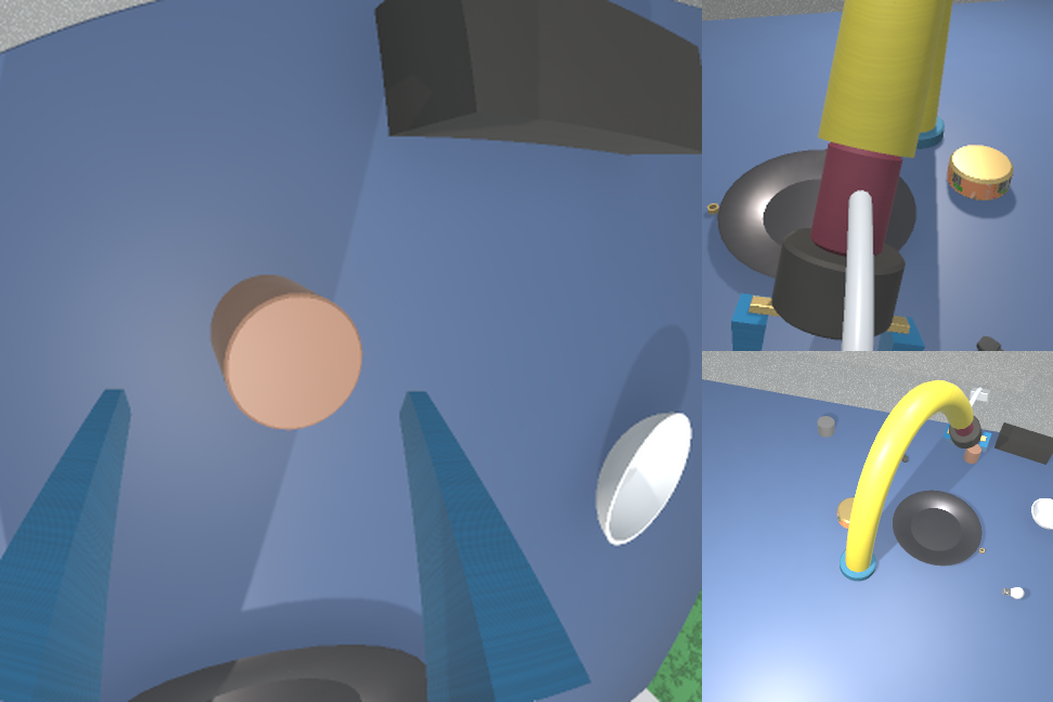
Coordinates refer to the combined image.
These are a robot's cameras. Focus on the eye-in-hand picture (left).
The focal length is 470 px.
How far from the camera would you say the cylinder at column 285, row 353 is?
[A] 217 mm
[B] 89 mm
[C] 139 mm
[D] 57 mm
C

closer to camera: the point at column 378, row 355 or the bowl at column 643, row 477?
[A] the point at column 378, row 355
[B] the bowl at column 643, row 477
A

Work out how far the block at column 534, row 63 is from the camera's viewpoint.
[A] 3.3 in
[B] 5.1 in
B

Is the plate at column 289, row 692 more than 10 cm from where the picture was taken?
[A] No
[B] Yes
B

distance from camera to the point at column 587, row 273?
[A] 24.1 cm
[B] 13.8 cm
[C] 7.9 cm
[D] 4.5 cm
A

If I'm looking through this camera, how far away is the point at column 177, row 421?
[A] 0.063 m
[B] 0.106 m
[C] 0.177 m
C

